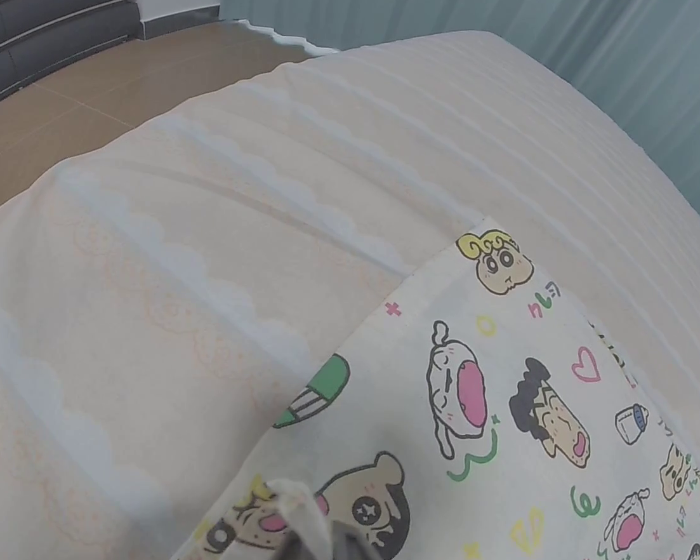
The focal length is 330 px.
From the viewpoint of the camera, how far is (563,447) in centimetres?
13.8

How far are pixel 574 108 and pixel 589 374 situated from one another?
72.3 centimetres

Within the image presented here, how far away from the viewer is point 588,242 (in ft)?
0.877

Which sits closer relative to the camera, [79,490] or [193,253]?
[79,490]

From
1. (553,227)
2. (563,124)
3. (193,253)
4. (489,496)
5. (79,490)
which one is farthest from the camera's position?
(563,124)

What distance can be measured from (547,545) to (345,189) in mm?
210

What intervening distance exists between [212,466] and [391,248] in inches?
5.27

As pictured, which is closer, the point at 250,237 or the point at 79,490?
the point at 79,490

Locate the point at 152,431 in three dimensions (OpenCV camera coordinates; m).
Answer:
(-0.068, 0.049, 0.093)

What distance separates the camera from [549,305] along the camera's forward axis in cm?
19.3

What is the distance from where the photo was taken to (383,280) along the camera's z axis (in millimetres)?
163

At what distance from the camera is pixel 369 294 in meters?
0.156

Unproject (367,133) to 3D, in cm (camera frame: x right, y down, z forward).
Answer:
(1.4, -10.9, 24.4)

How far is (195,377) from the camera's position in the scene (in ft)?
0.359

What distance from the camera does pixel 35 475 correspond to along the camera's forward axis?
68 millimetres

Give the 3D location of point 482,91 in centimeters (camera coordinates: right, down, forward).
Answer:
(17.5, -25.5, 41.2)

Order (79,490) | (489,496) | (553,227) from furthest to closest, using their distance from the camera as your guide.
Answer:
(553,227)
(489,496)
(79,490)

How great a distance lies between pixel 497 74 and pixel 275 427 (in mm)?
651

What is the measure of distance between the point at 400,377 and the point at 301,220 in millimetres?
93

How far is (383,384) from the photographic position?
12.7 cm

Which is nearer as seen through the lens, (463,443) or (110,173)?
(463,443)

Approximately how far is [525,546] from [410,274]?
0.453ft

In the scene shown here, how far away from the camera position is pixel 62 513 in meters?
0.065
